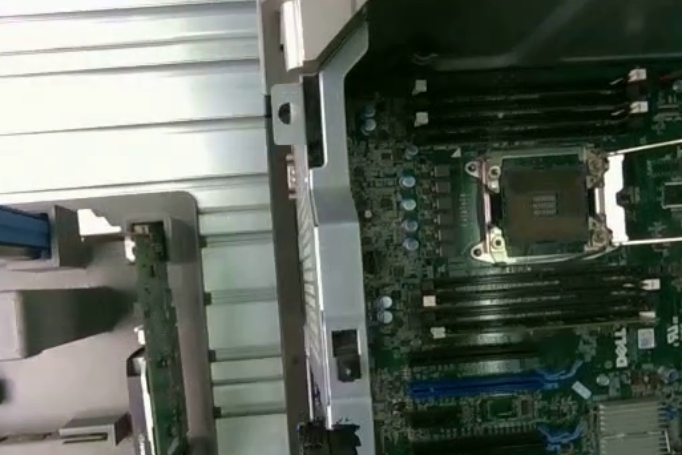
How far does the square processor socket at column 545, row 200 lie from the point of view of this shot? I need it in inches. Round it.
14 inches

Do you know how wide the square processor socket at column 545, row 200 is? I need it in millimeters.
58 millimeters

